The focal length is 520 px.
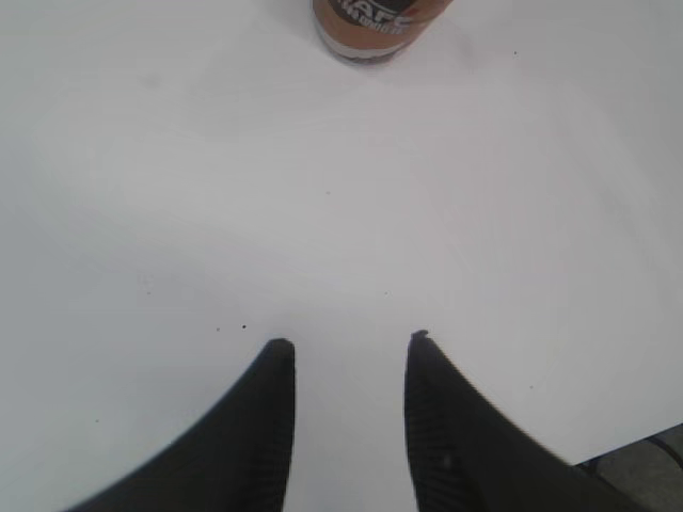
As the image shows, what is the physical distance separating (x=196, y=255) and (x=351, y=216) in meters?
0.080

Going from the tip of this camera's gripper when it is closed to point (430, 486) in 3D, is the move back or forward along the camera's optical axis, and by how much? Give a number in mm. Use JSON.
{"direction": "back", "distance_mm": 25}

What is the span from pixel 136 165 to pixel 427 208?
148 mm

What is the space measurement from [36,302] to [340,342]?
5.69 inches

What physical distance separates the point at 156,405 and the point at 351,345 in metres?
0.100

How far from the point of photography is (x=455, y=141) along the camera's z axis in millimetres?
285

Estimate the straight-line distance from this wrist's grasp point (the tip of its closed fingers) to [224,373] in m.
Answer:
0.157

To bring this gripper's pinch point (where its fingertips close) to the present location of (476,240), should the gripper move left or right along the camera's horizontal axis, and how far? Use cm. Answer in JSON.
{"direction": "right", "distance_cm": 7.2}

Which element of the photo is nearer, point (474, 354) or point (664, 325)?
point (474, 354)

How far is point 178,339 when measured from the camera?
256mm

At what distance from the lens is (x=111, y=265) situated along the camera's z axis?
24.9 centimetres

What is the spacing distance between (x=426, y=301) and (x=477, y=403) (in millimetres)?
195

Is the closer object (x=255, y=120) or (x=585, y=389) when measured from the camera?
(x=255, y=120)

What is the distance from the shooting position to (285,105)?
26.5cm

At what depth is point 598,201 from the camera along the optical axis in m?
0.304

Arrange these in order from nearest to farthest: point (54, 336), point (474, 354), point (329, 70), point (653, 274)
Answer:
point (54, 336) < point (329, 70) < point (474, 354) < point (653, 274)

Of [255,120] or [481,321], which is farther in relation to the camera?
[481,321]

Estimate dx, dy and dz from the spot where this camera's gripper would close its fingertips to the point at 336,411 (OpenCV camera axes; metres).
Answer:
(-0.005, 0.058, 0.153)

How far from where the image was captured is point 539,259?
297 mm

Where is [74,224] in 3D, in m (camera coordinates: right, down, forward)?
(-0.124, -0.007, 0.245)

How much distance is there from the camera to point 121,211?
0.817 ft

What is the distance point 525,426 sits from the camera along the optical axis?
0.297m

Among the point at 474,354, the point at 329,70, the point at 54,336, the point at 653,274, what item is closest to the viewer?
the point at 54,336

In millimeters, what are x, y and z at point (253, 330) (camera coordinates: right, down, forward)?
(-44, 46, 263)

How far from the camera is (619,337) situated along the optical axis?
309 millimetres

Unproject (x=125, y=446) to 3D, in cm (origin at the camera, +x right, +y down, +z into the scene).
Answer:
(-10.3, 9.9, 25.2)

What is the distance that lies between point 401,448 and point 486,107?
0.623ft
